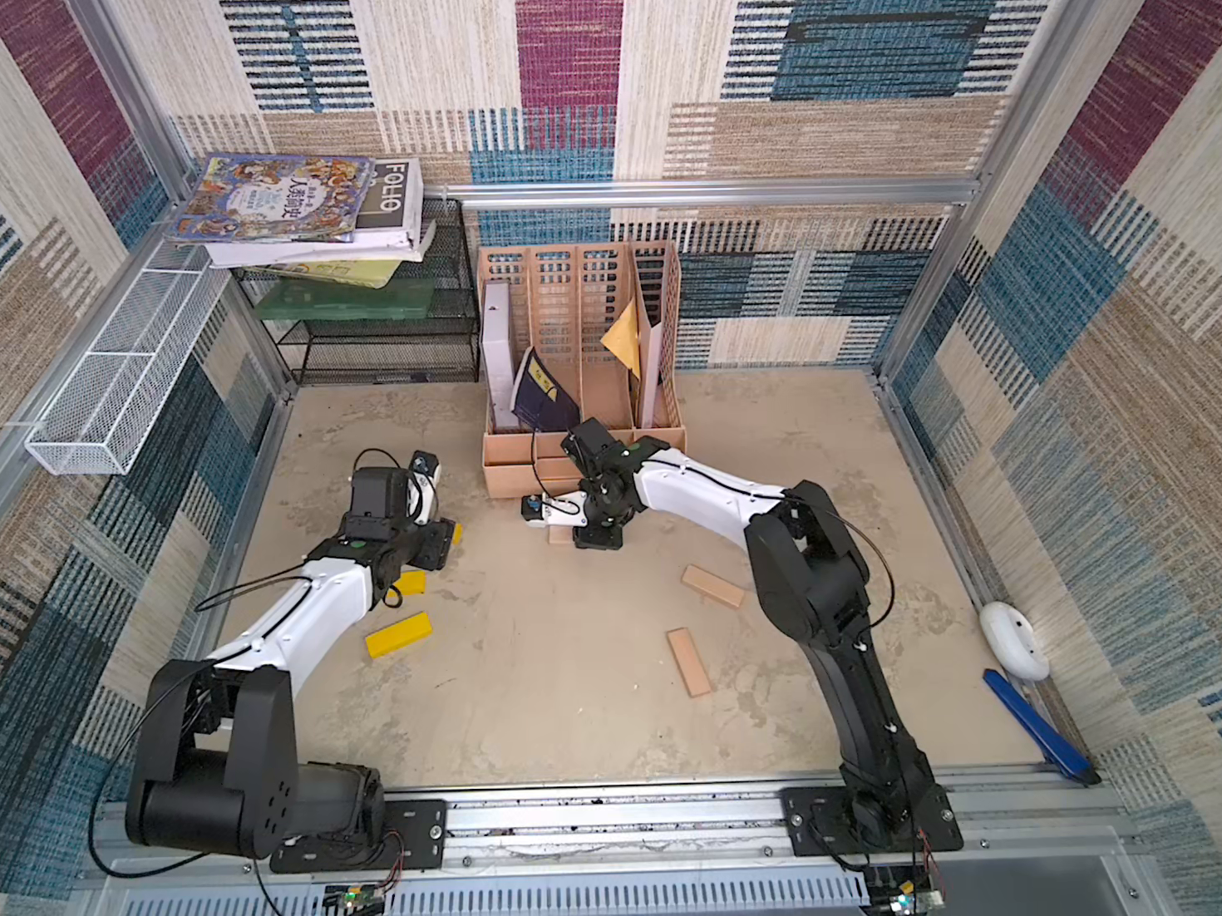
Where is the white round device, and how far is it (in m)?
(1008, 632), 0.856 m
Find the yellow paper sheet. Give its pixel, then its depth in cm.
(623, 337), 92.3 cm
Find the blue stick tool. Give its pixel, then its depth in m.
(1018, 711), 0.836 m
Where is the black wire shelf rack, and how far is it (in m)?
(406, 323), 1.181 m
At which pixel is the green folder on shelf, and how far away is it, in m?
(408, 298), 1.060 m
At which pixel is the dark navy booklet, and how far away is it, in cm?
(539, 398), 107.1 cm
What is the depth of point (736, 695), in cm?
85.5
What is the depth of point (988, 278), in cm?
97.3
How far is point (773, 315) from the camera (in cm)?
118.2
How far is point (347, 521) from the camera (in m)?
0.702
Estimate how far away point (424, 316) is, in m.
0.964
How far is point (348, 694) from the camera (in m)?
0.862
